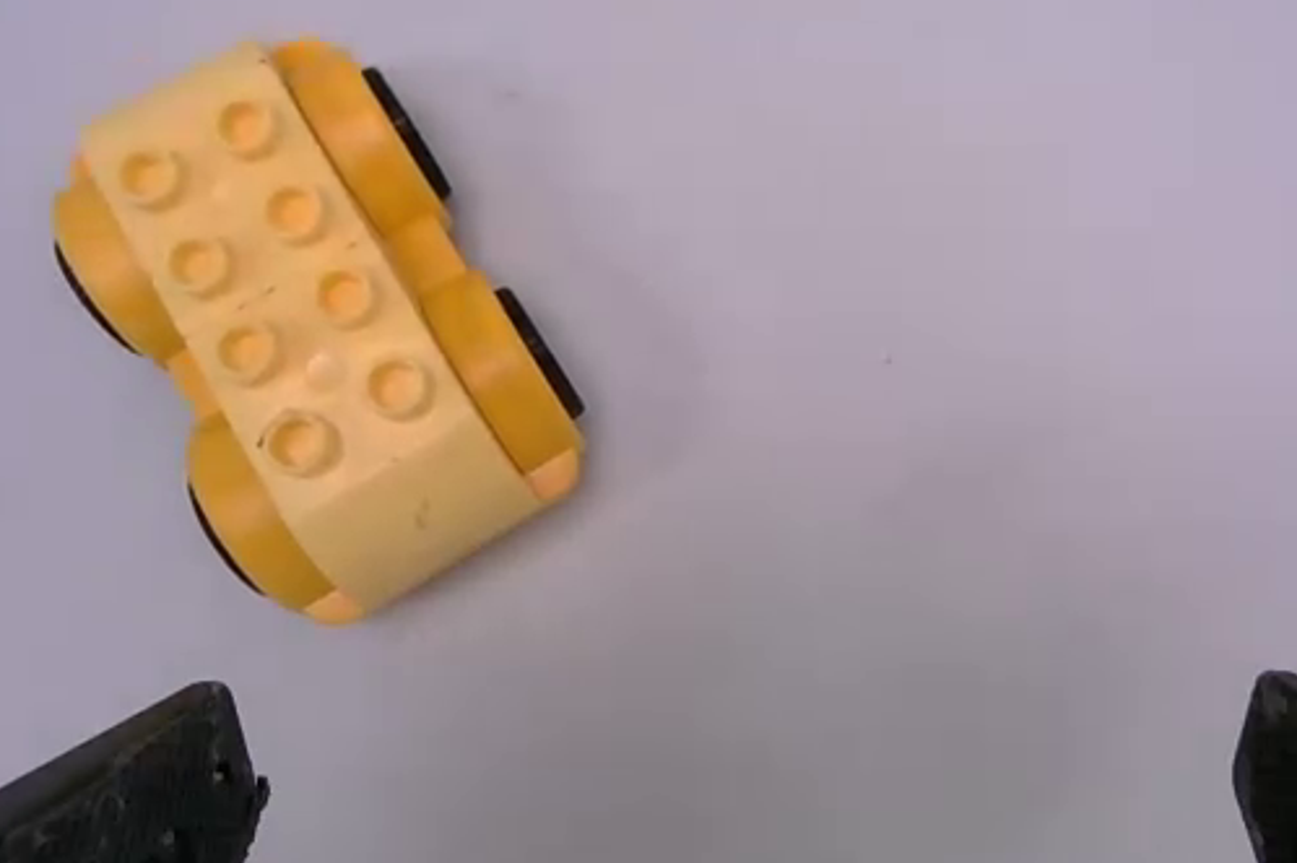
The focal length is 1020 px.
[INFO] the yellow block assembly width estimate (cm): 5.0
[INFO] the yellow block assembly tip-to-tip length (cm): 8.7
